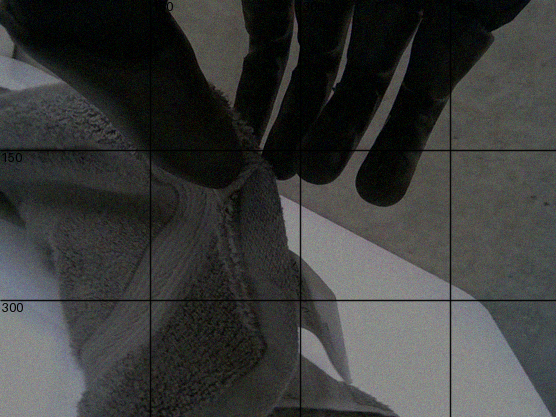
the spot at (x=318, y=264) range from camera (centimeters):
52.5
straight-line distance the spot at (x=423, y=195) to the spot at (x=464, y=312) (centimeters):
21.7
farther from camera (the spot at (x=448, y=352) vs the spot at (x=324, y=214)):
spot at (x=324, y=214)
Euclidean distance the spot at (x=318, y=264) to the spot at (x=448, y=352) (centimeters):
20.4
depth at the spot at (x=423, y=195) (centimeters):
64.6
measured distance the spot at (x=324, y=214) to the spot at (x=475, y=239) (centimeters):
28.6
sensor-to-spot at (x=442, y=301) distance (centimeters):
56.2
